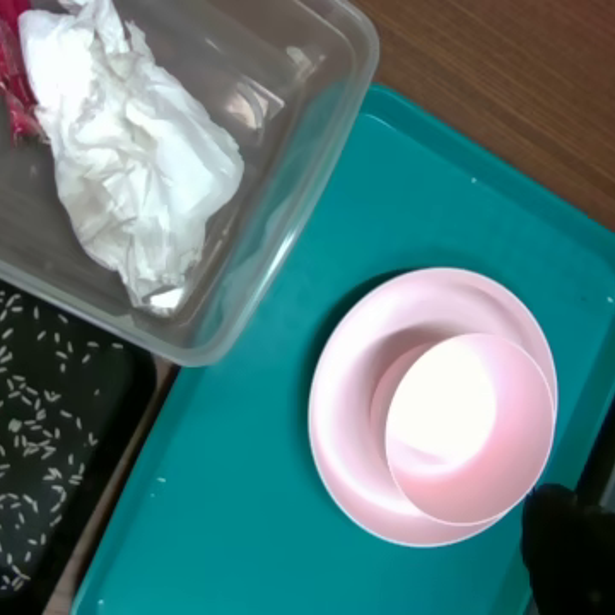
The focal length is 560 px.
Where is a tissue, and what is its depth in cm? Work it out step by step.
Pixel: (147, 159)
Edges: (59, 196), (183, 89)
Apparent size = √((183 - 59)² + (196 - 89)²) = 164 px
Physical size ≈ 8.7 cm
Depth = focal length × physical size / apparent size = 560 × 8.7 / 164 = 29.7 cm
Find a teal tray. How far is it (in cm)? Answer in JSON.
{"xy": [231, 538], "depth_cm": 35.9}
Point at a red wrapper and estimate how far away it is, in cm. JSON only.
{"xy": [11, 82], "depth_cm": 27.8}
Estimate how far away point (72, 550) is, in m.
0.332
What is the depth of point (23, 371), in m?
0.324
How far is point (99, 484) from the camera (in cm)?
33.5
